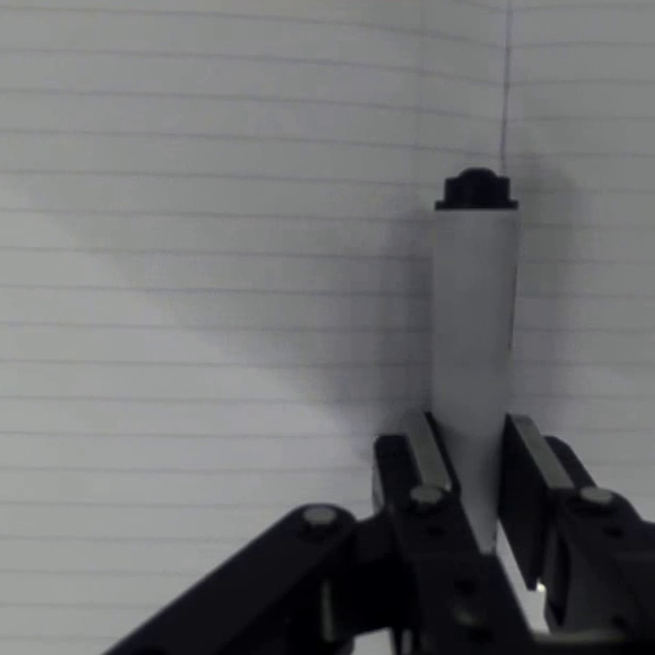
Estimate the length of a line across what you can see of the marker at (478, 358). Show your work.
Real size ≈ 1.7 cm
Endpoints: (429, 357), (510, 360)
Size in the image = √((510 − 429)² + (360 − 357)²) = 81 px
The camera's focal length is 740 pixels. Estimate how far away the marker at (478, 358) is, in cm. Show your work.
Distance = focal length × real size ÷ size in the image = 740 × 1.7 ÷ 81 = 15.5 cm
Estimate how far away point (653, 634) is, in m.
0.089
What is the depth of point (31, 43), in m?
0.155
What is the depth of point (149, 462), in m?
0.170
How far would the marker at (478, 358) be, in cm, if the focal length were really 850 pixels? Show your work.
Distance = focal length × real size ÷ size in the image = 850 × 1.7 ÷ 81 = 17.8 cm
